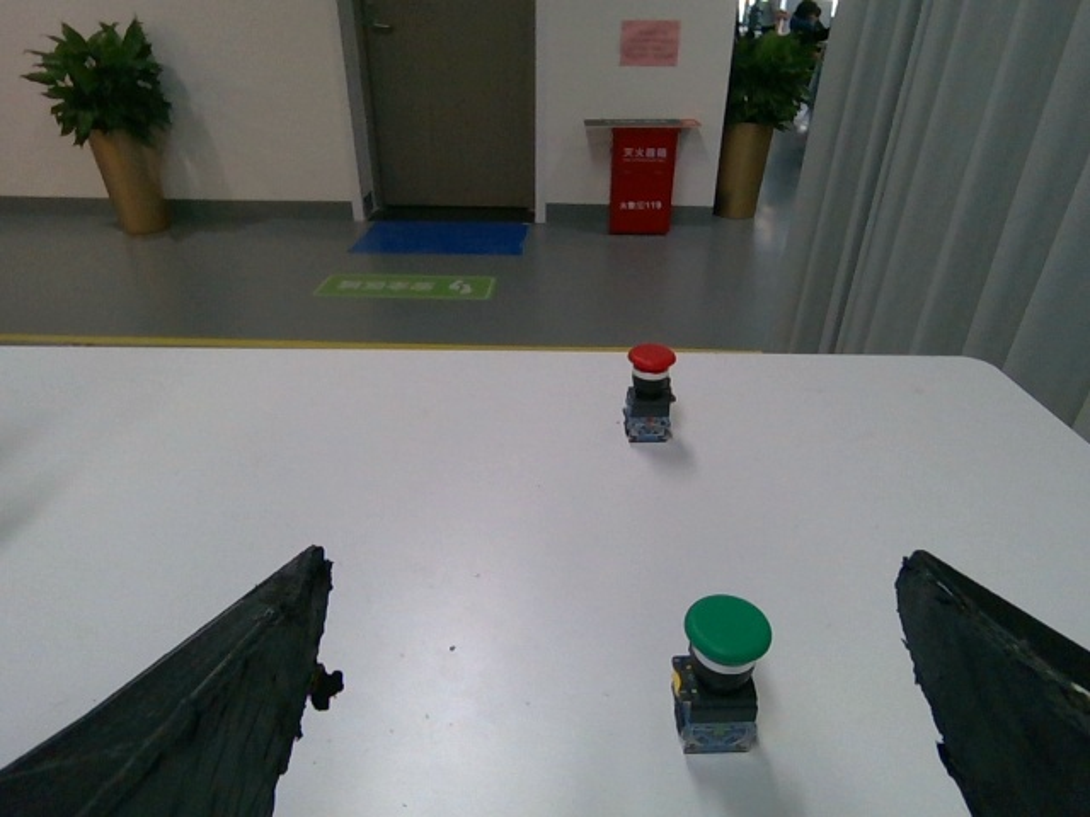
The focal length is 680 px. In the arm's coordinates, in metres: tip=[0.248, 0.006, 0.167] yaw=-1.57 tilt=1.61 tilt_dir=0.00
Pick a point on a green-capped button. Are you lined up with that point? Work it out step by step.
Green-capped button: at (726, 674)
Spot straight below the gripper: below the image
Gap right in the image ≈ 0.064 m
Gap up in the image ≈ 0.128 m
Image right, in the arm's axes = (cos(yaw), sin(yaw)) = (cos(-1.57), sin(-1.57)) = (0.001, -1.000)
Image up, in the arm's axes = (-sin(yaw), cos(yaw)) = (1.000, 0.001)
Move = gap right · image right + gap up · image up = 0.064 · (0.001, -1.000) + 0.128 · (1.000, 0.001) = (0.128, -0.064) m
Target = tip + move = (0.248, 0.006) + (0.128, -0.064) = (0.376, -0.058) m
Distance to move = √(0.128² + (-0.064)²) = 0.143 m
Lined up (within 0.02 m)? 0.143 ≥ 0.02, so no
